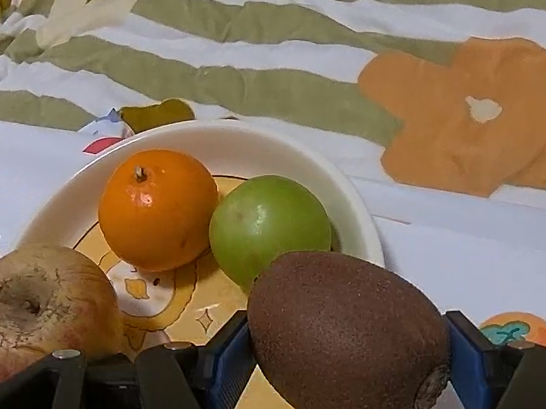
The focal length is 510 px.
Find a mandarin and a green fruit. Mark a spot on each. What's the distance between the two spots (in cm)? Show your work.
Mandarin: at (156, 207), depth ≈ 22.0 cm
Green fruit: at (270, 216), depth ≈ 20.9 cm
Offset in the image plane ≈ 5.5 cm
Depth offset = 22.0 - 20.9 = 1.1 cm
Straight-line distance = √(offset in the image plane² + depth offset²) = √(5.5² + 1.1²) = 5.6 cm
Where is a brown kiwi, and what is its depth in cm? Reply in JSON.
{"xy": [350, 342], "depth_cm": 11.5}
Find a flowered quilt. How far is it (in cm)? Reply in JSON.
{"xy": [521, 42], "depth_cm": 57.6}
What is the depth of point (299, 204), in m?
0.213
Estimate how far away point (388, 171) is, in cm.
50.6
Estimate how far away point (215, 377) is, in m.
0.100
